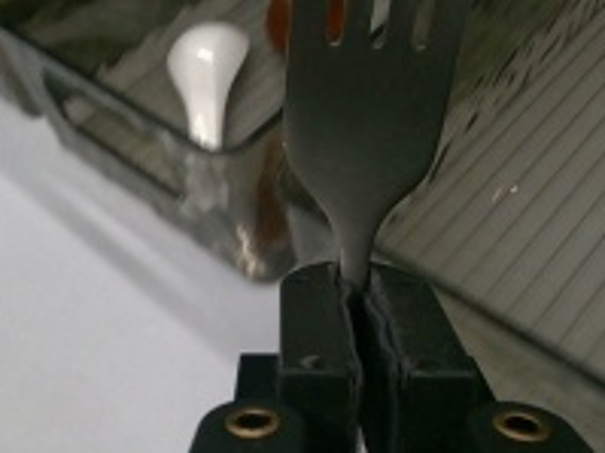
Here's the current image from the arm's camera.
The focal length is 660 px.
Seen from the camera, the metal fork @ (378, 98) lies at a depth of 101 mm.
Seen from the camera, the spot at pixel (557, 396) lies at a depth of 160 mm.
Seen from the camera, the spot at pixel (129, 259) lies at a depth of 278 mm.
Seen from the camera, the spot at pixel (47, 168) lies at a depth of 321 mm.
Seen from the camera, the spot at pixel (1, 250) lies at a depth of 291 mm.
